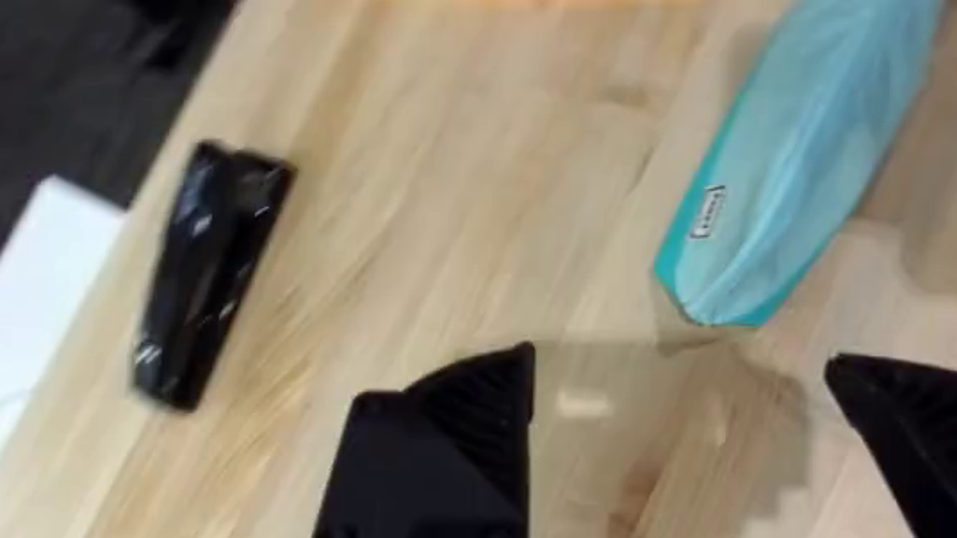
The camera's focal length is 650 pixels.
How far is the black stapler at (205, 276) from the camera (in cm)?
42.1
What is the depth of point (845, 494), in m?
0.379
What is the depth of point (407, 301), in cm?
42.8
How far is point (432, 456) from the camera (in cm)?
14.4
